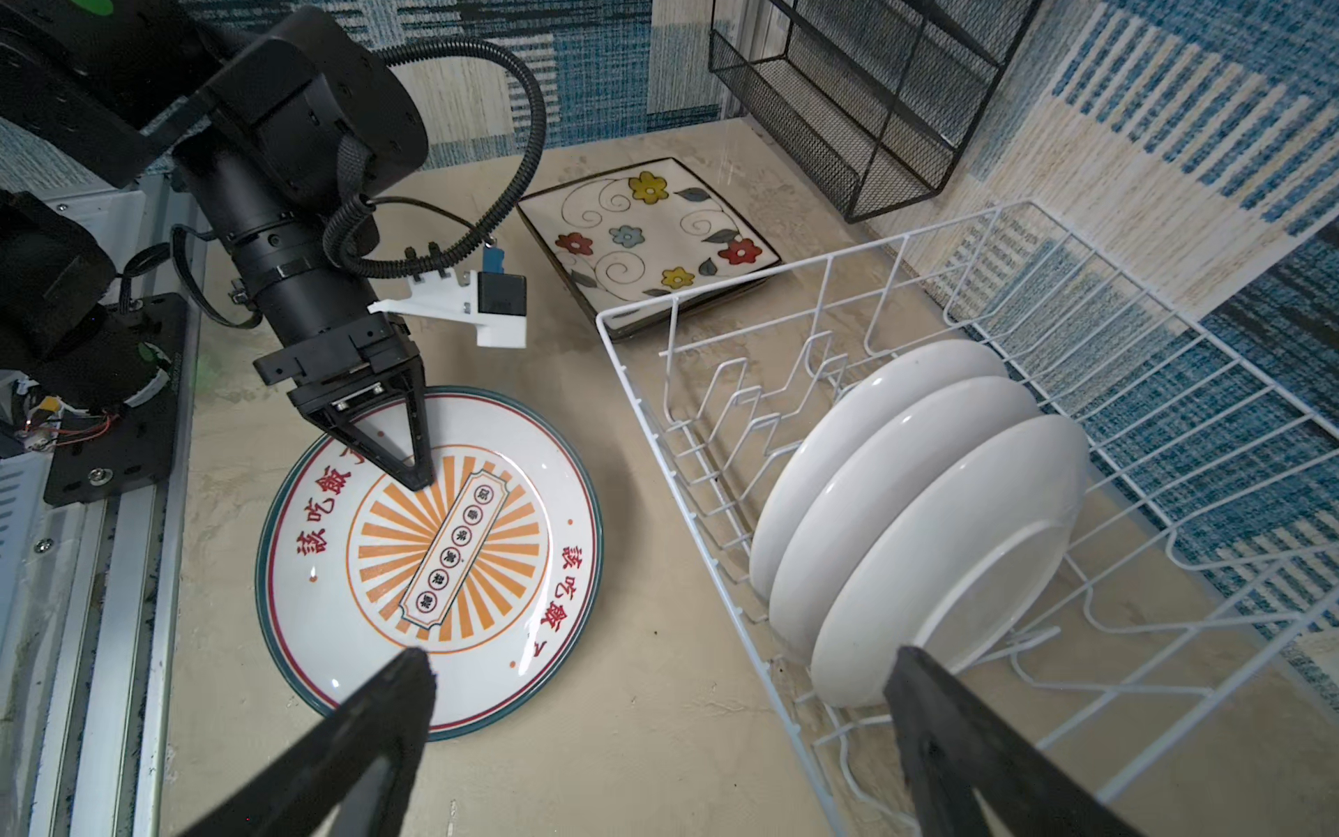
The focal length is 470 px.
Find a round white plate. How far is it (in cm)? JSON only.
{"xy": [959, 565], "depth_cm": 21.8}
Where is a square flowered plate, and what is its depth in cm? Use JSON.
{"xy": [639, 234], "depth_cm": 50.9}
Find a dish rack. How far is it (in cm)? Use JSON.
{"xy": [1206, 518], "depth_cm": 39.6}
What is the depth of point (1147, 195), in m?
0.380
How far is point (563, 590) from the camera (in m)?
0.312
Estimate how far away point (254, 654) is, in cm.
30.4
